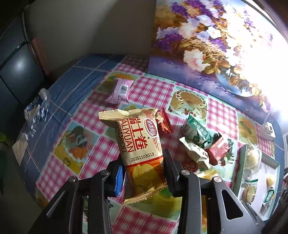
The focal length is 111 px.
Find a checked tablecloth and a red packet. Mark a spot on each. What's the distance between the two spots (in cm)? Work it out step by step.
Checked tablecloth: pixel (101, 144), depth ≈ 25.3 cm
Red packet: pixel (163, 124), depth ≈ 24.9 cm
Difference in the image plane ≈ 15.6 cm
Depth difference = 25.3 − 24.9 = 0.4 cm
Distance = √(difference in the image plane² + depth difference²) = √(15.6² + 0.4²) = 15.6 cm
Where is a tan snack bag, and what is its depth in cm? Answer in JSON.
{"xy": [142, 154], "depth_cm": 9.5}
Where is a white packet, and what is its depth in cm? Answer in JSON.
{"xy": [196, 154], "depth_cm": 19.6}
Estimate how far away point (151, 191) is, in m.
0.091
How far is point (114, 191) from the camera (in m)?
0.064
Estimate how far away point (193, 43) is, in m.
0.243
